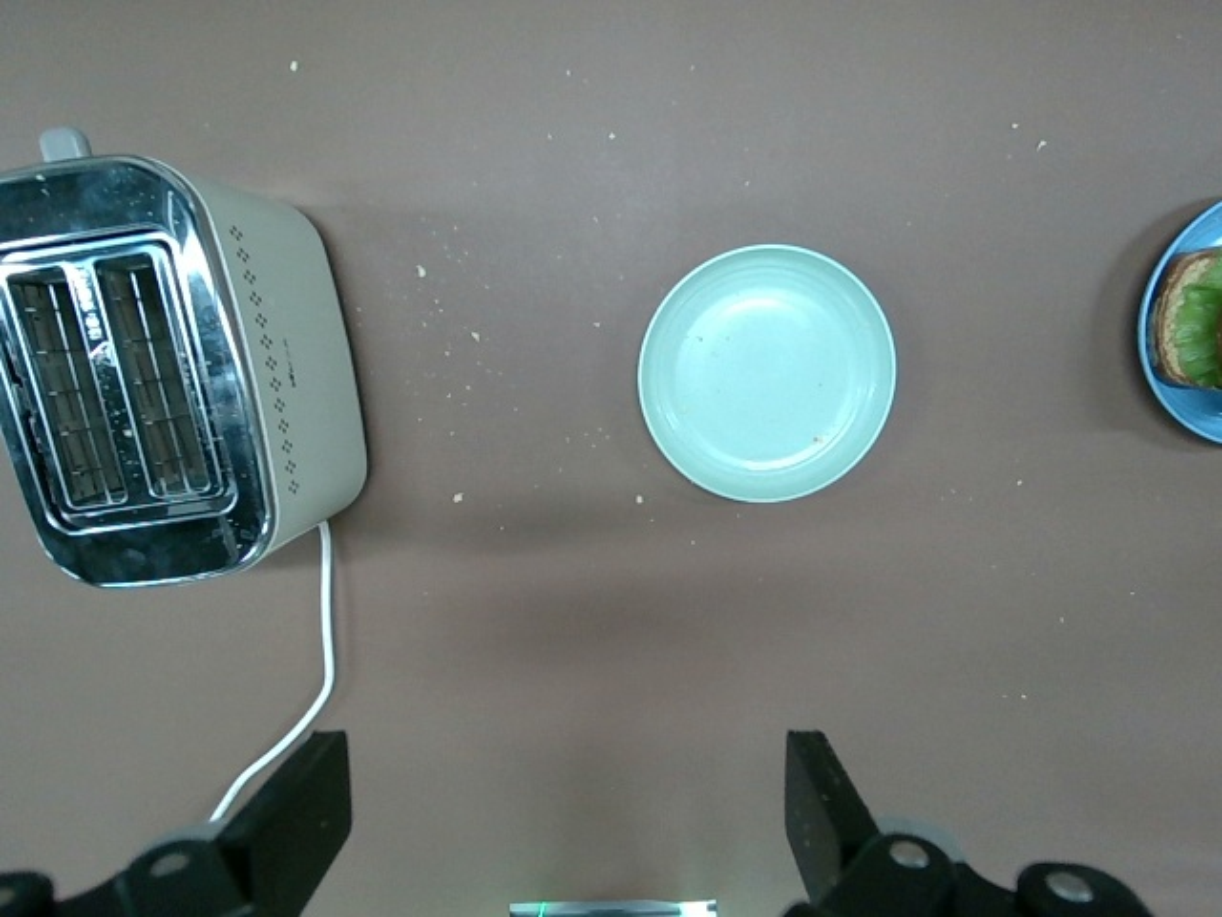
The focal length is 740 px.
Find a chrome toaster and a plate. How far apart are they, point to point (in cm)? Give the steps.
Chrome toaster: at (180, 419), depth: about 45.3 cm
Plate: at (766, 373), depth: about 58.8 cm
Offset across the image: about 39.1 cm
Depth offset = 58.8 - 45.3 = 13.5 cm
Straight-line distance = sqrt(offset across the image^2 + depth offset^2) = sqrt(39.1^2 + 13.5^2) = 41.4 cm
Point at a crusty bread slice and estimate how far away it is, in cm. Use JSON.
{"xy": [1186, 272], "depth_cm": 54.5}
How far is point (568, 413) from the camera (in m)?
0.604
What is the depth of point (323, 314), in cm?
54.7
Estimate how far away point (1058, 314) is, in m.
0.578
